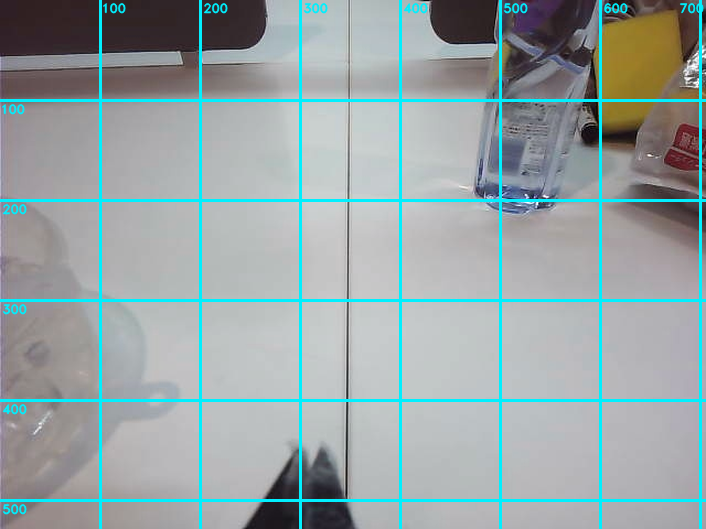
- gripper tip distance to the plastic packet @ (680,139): 13.9 inches
